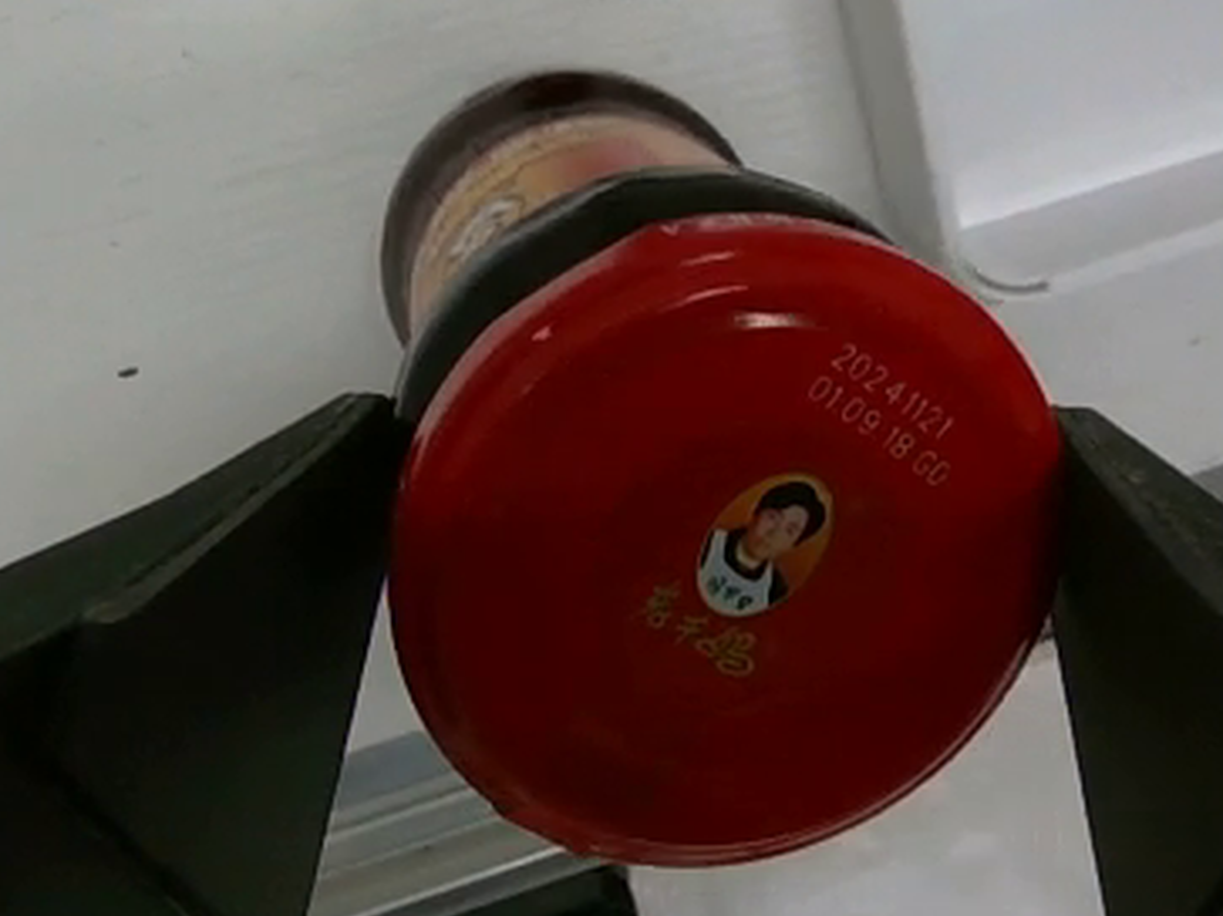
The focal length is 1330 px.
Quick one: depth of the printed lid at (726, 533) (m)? About 0.123 metres from the camera.
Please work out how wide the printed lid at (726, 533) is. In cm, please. Close to 6.4 centimetres.
